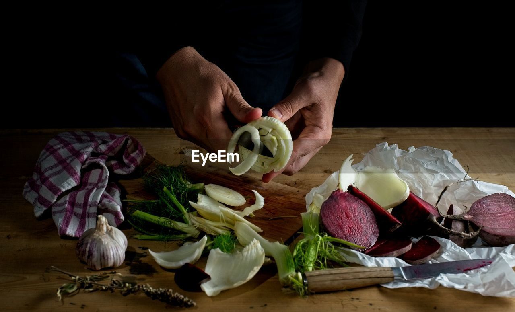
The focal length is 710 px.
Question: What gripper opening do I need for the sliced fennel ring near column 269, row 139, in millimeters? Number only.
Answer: 61

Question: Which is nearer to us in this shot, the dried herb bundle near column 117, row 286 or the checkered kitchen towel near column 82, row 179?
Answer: dried herb bundle

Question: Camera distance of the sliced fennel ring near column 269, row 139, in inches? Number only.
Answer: 30.2

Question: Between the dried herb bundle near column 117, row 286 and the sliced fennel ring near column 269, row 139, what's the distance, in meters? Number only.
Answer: 0.223

